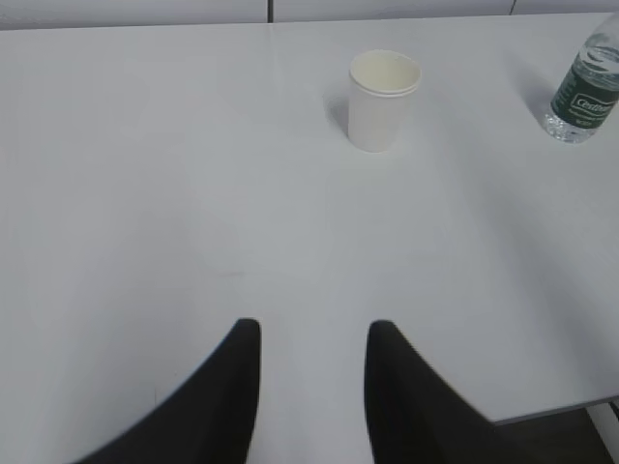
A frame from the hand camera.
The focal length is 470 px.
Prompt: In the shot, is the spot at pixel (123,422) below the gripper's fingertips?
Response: yes

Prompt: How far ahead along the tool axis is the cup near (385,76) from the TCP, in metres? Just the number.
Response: 0.424

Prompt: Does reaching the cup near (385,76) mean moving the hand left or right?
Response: right

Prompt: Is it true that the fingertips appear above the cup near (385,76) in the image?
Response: no

